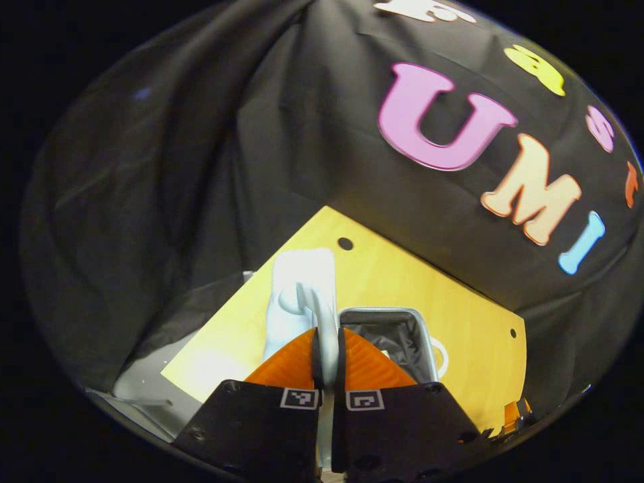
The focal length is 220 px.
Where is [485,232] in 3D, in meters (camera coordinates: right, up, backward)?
(0.475, 0.032, -0.495)

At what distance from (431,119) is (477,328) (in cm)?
74.1

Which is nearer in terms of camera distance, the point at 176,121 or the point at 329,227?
the point at 176,121

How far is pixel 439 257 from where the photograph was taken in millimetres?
643

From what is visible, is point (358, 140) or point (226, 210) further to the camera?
point (226, 210)

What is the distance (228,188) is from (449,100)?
787 mm

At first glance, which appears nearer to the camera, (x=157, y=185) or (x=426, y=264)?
(x=157, y=185)

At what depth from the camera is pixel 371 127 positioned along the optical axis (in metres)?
0.482

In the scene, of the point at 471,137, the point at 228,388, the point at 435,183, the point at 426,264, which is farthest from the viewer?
the point at 426,264

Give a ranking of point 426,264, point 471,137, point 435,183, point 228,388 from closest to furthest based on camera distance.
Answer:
point 228,388, point 471,137, point 435,183, point 426,264

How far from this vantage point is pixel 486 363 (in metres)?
0.431

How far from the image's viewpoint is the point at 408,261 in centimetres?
67.3

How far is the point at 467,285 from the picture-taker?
0.651 meters

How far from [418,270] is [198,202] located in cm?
79.7

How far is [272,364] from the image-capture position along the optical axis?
0.095 m

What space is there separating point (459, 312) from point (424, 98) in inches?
28.32

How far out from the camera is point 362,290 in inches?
21.52

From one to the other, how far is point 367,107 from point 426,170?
0.802ft

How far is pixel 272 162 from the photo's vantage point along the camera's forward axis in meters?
0.700

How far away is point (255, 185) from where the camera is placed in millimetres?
782

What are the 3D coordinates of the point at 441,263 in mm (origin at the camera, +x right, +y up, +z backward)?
(411, -88, -653)

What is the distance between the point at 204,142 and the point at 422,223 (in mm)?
729

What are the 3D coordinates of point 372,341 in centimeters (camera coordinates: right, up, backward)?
(10.8, -24.7, -41.3)
